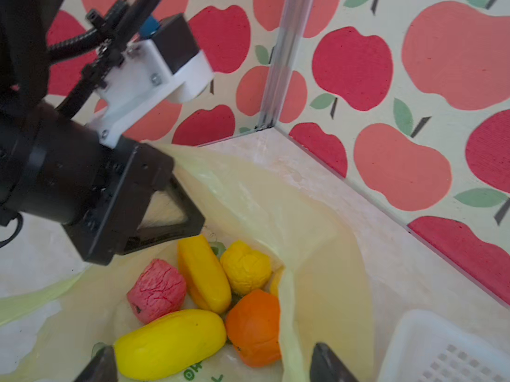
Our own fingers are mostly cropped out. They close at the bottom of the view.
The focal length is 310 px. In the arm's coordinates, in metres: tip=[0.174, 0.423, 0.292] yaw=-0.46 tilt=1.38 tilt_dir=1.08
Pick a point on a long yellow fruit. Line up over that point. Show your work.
Long yellow fruit: at (170, 341)
Going straight down, the gripper lands: below the image
Gap right in the image ≈ -0.012 m
Gap up in the image ≈ 0.123 m
Image right, in the arm's axes = (cos(yaw), sin(yaw)) = (cos(-0.46), sin(-0.46)) = (0.896, -0.444)
Image up, in the arm's axes = (-sin(yaw), cos(yaw)) = (0.444, 0.896)
Move = gap right × image right + gap up × image up = -0.012 × (0.896, -0.444) + 0.123 × (0.444, 0.896) = (0.044, 0.116) m
New position = tip + move = (0.174, 0.423) + (0.044, 0.116) = (0.218, 0.539) m
Length of the move = √(0.044² + 0.116²) = 0.124 m
Lined up to begin with (within 0.02 m)? 0.124 ≥ 0.02, so no
